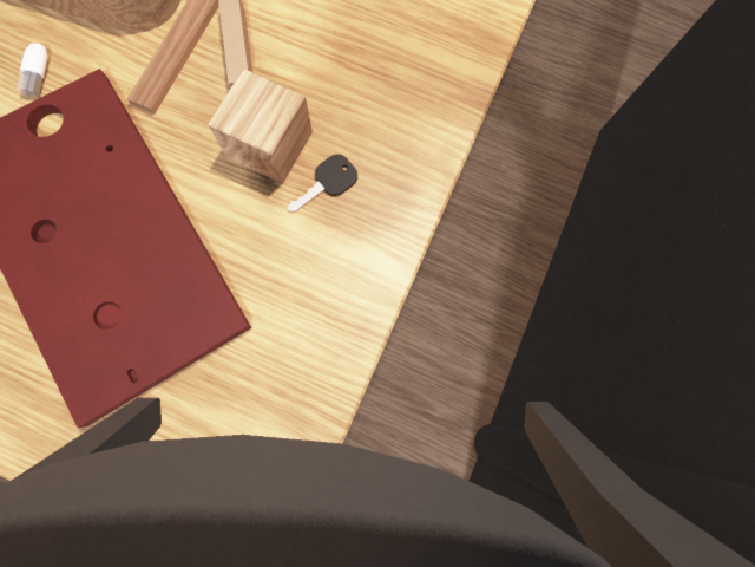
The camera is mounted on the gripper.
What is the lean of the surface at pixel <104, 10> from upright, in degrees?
0
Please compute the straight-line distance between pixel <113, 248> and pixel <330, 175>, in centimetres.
15.0
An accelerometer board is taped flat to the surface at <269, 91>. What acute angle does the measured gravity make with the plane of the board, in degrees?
90
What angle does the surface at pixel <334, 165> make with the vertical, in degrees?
90
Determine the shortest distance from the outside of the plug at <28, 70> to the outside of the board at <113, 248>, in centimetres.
0.9
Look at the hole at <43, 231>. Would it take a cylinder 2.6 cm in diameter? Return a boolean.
False
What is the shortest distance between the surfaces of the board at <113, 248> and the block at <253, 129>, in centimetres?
4.3
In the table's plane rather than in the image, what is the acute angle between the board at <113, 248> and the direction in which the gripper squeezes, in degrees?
57
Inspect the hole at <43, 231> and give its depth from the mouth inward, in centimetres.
0.7
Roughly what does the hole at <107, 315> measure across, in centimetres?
1.8
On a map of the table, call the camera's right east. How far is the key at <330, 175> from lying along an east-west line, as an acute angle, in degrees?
39
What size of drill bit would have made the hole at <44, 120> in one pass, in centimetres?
2.4
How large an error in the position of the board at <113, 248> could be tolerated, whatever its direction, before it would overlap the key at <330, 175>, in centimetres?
6.1
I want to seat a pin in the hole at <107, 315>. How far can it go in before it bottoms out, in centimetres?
0.4
